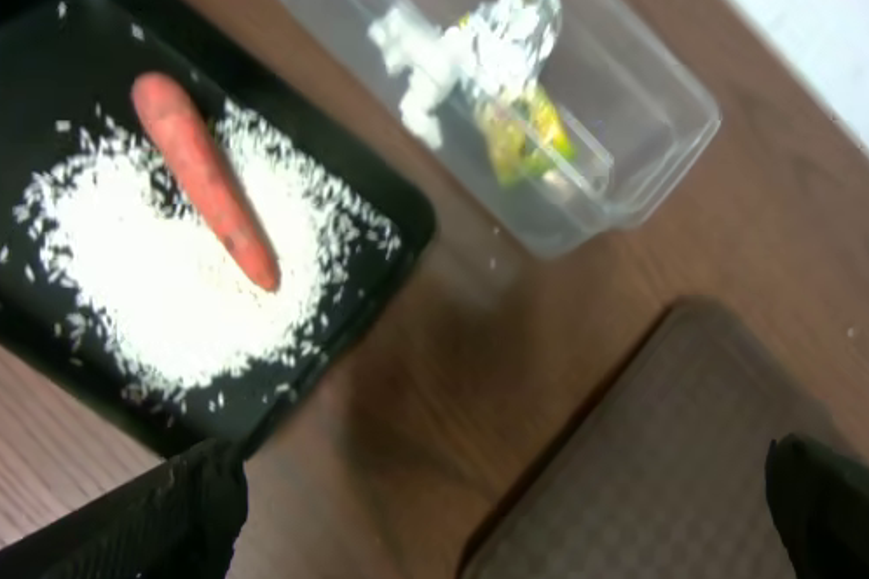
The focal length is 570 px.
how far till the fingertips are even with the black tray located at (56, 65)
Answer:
26.0 centimetres in the pointing direction.
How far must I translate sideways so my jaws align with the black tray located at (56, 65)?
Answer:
Roughly 24.9 centimetres to the left.
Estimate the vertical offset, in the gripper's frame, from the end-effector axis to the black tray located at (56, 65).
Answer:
Move 3.6 centimetres up.
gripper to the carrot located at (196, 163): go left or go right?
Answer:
Left, as far as I can tell.
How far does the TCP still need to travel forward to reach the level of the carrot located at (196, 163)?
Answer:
Close to 22.3 centimetres.
